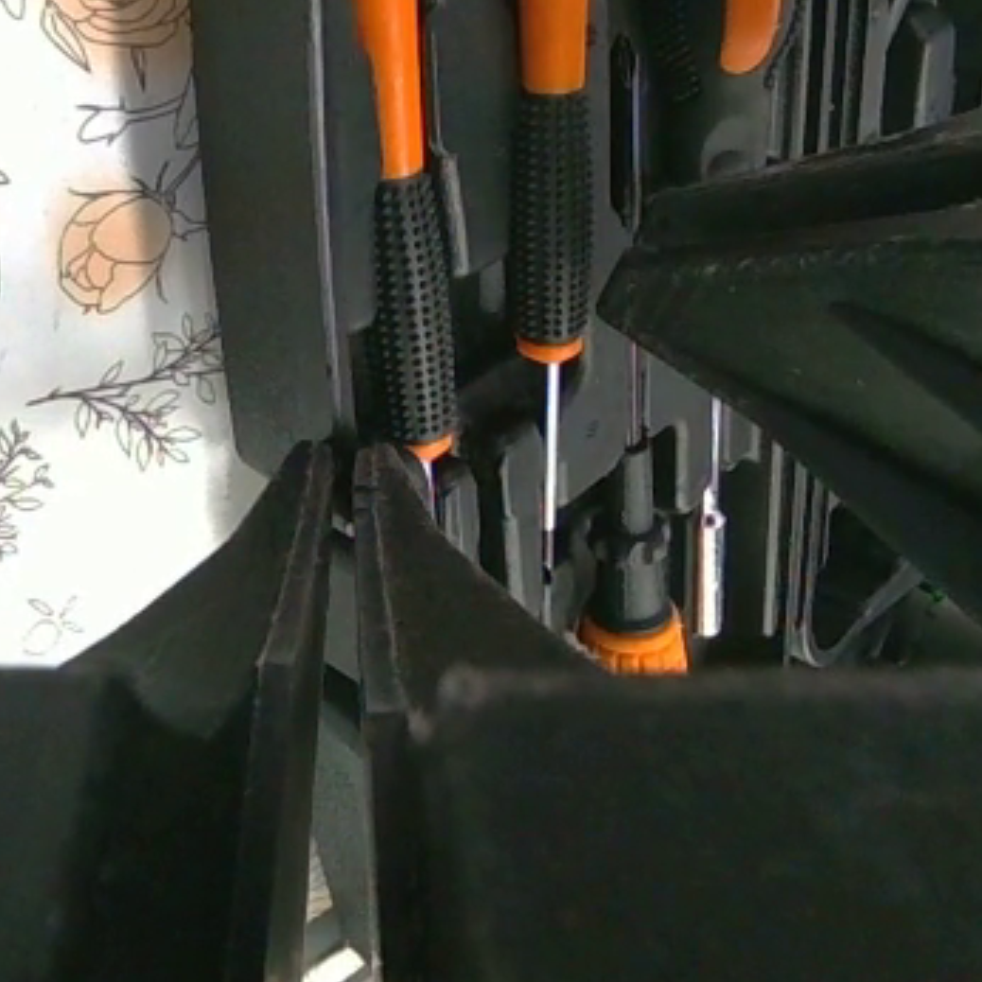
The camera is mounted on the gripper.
### Along the direction of approach, how far does the screwdriver near [410, 336] lie ahead of the tips? Use centimetres.
2.0

### Along the direction of approach, how far does the black case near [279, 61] lie ahead of the tips? Use centimetres.
2.9

### How far apart sideways are the gripper tips and the screwdriver near [410, 336], and in what direction? Use centimetres.
right: 1.0

### Within 2 centimeters, is the end effector aimed at the black case? Reply YES or NO.
NO.

